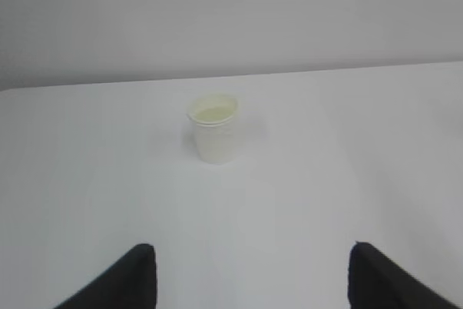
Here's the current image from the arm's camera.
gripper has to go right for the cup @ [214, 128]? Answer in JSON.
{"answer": false}
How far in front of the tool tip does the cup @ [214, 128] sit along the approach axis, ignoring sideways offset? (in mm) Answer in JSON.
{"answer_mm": 381}
